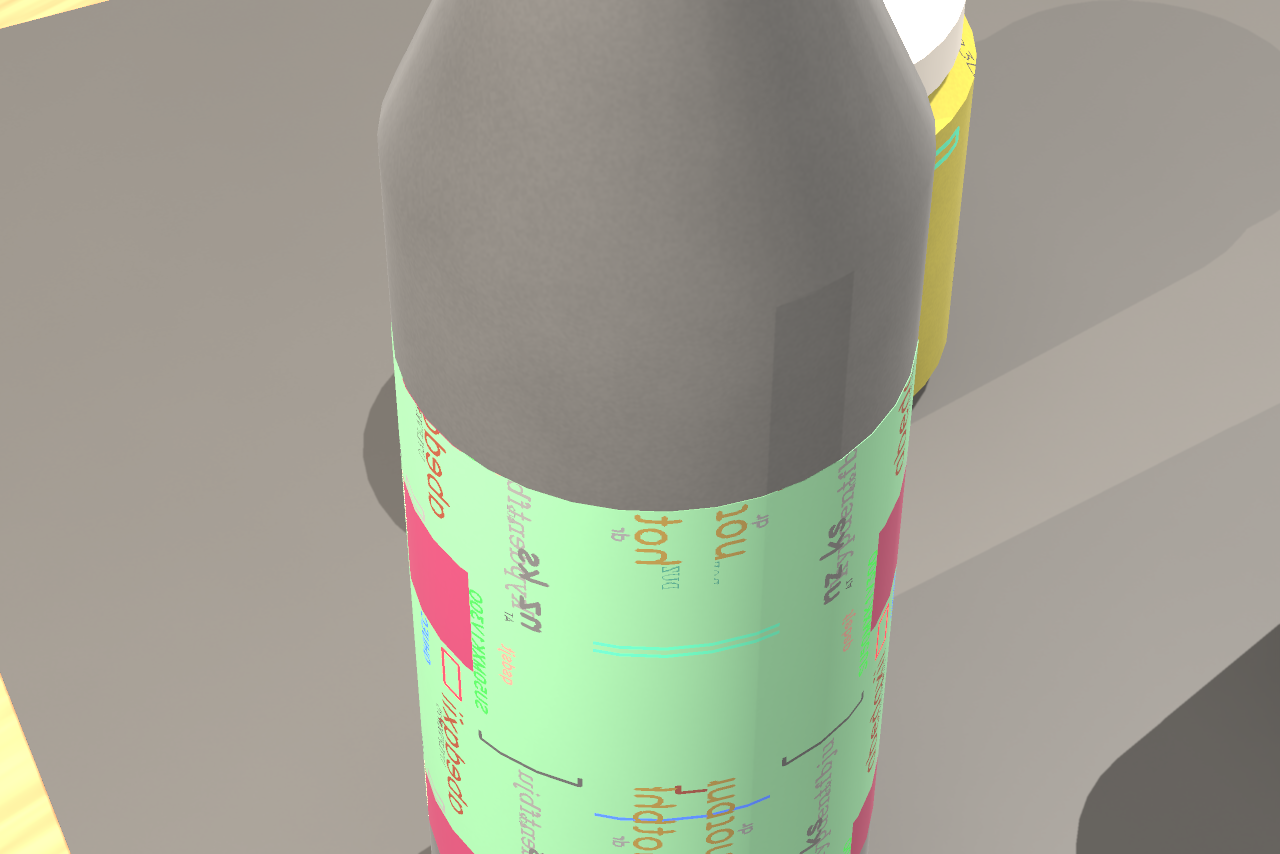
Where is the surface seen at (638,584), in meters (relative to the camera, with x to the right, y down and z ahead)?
(0.000, 0.022, 0.426)

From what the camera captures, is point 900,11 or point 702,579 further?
point 900,11

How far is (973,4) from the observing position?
2.407 ft

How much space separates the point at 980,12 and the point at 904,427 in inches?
12.23

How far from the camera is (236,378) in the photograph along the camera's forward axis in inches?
25.38

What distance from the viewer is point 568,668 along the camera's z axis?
0.443 m

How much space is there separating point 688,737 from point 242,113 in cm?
29.6

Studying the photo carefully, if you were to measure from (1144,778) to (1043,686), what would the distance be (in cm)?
2.8

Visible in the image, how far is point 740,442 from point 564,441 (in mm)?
24

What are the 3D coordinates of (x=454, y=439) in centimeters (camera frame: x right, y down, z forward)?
(-2.6, 0.2, 42.3)

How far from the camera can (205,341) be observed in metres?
0.652

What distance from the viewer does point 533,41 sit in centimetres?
38.1

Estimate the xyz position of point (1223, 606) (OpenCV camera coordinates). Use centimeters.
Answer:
(11.5, 3.5, 60.2)

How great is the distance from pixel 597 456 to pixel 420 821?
17.4cm

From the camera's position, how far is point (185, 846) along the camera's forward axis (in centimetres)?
56.0

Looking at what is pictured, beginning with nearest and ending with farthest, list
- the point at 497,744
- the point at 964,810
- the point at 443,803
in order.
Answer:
the point at 497,744, the point at 443,803, the point at 964,810

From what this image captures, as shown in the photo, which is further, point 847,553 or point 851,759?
point 851,759

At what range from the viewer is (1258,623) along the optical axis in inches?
23.57

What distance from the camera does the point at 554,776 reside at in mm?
463

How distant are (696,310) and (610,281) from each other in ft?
0.038

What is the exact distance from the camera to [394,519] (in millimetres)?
617

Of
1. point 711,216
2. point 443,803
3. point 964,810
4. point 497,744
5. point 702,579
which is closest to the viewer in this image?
point 711,216
